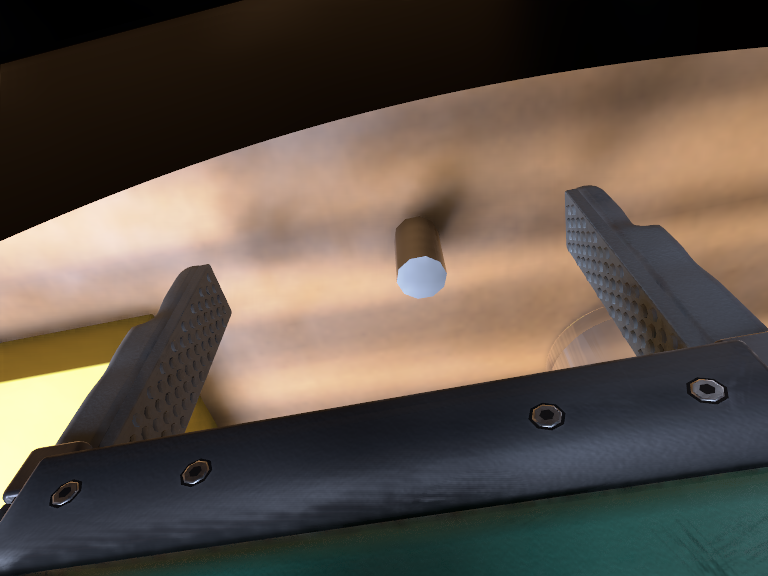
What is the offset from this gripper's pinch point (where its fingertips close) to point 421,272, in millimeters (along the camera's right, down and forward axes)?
(11, 6, -1)

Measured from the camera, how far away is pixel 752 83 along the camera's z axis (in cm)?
16.0

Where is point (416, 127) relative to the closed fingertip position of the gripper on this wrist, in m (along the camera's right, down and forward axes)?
(0.009, -0.041, 0.002)

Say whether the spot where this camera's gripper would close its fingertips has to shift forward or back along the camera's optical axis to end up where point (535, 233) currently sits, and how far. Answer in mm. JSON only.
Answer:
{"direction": "forward", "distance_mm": 23}

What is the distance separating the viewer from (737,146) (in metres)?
0.17

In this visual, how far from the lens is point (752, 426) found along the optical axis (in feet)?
0.20

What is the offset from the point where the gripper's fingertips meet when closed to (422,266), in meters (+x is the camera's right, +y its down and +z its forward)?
(0.011, 0.004, -0.002)

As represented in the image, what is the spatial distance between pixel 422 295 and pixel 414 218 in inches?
1.21

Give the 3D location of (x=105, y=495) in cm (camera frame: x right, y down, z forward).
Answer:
(-4.1, 3.0, 7.6)

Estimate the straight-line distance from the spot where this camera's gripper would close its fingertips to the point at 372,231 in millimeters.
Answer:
25

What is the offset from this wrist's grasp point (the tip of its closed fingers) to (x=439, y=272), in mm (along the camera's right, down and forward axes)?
(16, 6, -1)

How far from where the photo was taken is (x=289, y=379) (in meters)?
0.23

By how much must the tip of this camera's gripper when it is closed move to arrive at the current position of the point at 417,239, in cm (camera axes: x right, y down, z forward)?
(1.0, -0.5, 0.5)

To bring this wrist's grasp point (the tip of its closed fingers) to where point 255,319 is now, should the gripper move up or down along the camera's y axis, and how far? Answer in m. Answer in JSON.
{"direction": "down", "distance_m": 0.023}

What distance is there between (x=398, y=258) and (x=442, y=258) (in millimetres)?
14

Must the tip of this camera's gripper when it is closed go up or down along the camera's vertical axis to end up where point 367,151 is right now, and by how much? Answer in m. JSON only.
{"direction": "up", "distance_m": 0.034}

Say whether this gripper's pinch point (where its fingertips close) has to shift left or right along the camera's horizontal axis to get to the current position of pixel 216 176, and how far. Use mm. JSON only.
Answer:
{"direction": "left", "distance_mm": 57}

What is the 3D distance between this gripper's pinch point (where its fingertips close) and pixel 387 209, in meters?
0.02

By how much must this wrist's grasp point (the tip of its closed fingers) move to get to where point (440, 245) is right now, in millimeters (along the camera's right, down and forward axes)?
(18, -4, 13)

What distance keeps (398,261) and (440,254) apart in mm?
14
